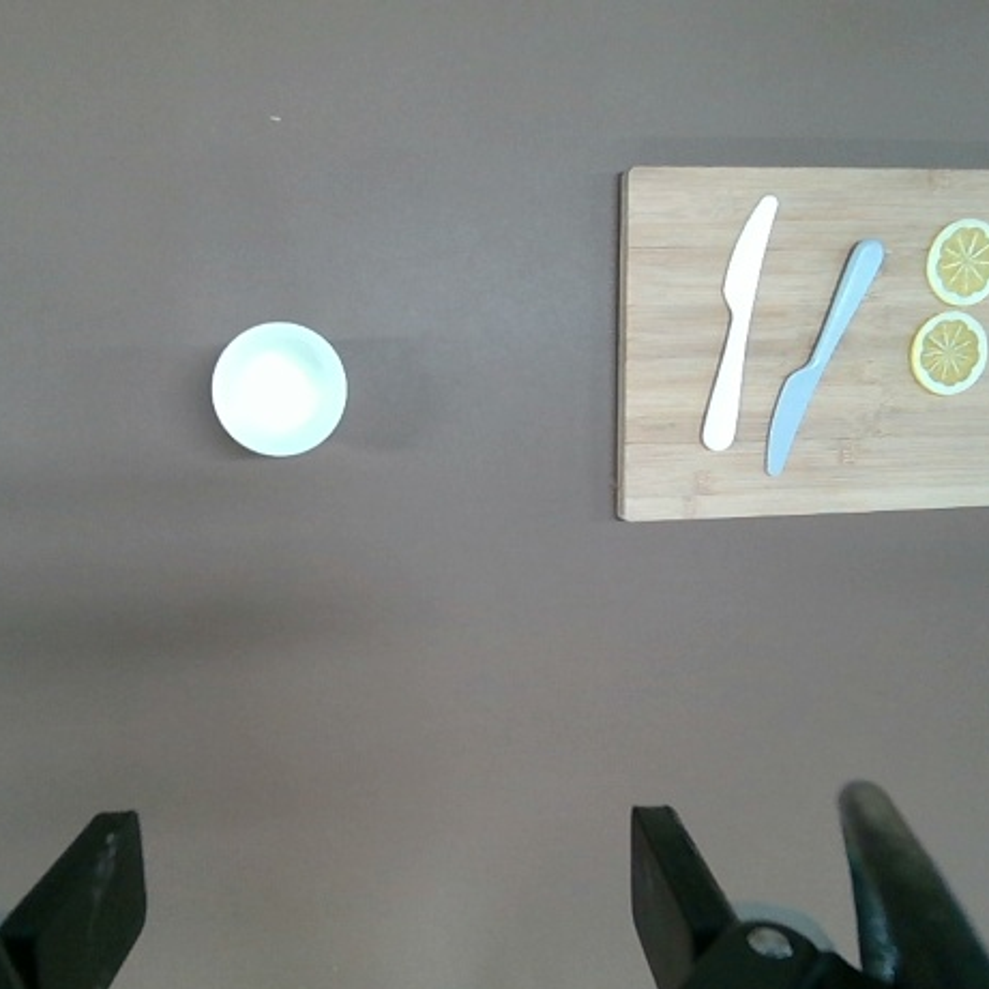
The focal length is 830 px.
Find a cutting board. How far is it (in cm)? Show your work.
Pixel: (880, 445)
Edge pixels: (847, 170), (847, 511)
Apparent size = 511 - 170 = 341 px
Physical size ≈ 23.7 cm
Depth = focal length · physical size / apparent size = 830 · 23.7 / 341 = 57.7 cm
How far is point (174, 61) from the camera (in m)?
0.513
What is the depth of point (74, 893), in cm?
12.1
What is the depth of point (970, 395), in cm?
60.1
